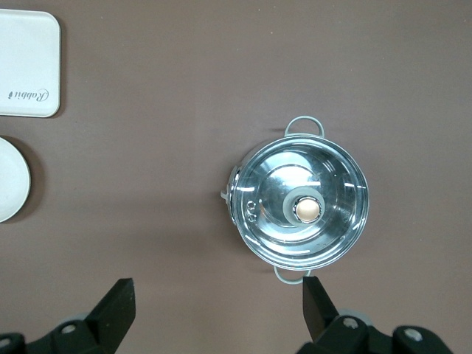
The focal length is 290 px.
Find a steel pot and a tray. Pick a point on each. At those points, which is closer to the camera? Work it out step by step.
Steel pot: at (302, 211), depth ≈ 45.7 cm
Tray: at (26, 62), depth ≈ 61.0 cm
Compare the depths: 45.7 < 61.0
Closer to the camera: steel pot
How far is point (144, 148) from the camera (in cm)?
62.8
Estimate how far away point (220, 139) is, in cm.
62.6
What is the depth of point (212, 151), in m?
0.629
